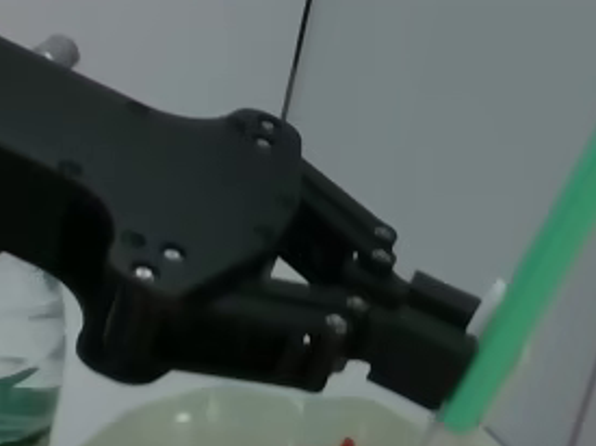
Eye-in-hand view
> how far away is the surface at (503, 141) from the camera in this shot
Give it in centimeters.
That's 75.3 centimeters.
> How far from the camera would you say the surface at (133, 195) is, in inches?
That's 12.7 inches.
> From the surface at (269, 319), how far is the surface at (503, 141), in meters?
Roughly 0.454 meters in a straight line.
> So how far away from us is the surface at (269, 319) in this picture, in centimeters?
The camera is 32.3 centimeters from the surface at (269, 319).
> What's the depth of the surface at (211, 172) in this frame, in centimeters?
Depth: 33.9 centimeters.
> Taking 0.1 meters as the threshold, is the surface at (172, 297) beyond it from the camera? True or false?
true
